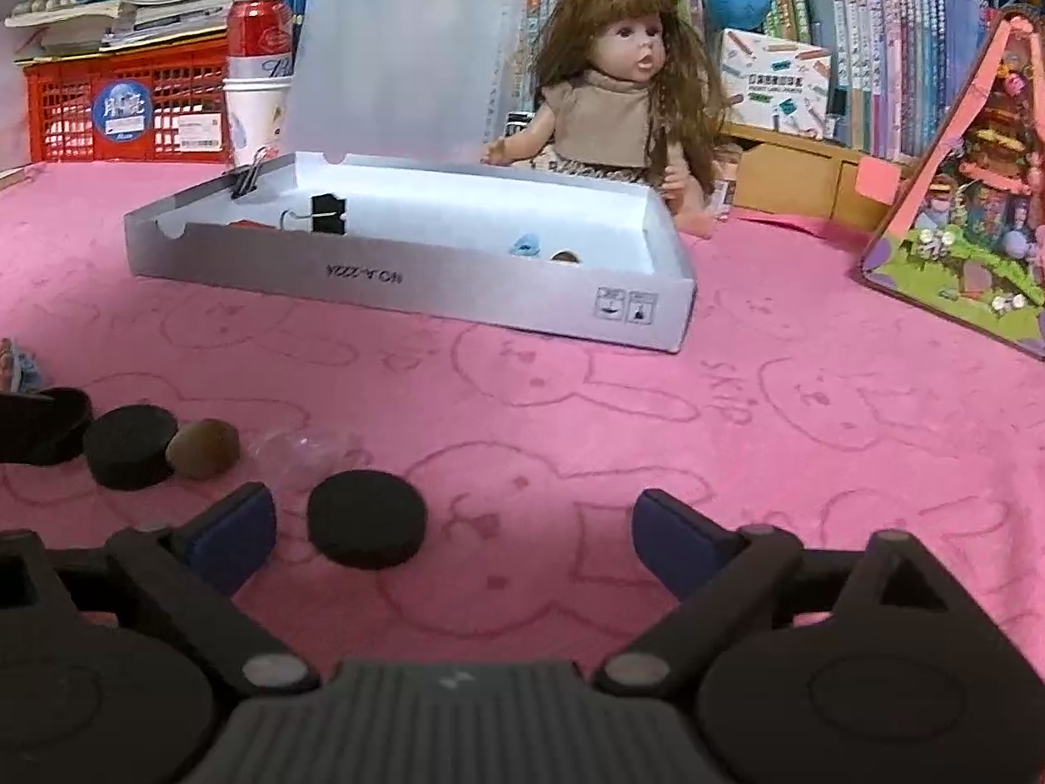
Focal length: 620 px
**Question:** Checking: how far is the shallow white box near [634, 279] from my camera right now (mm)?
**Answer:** 259 mm.

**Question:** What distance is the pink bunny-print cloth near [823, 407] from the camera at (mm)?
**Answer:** 236 mm.

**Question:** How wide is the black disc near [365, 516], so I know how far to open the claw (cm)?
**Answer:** 3.1 cm.

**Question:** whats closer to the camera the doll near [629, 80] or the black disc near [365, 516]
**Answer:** The black disc.

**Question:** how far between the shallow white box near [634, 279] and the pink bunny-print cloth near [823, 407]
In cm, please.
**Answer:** 10.3 cm.

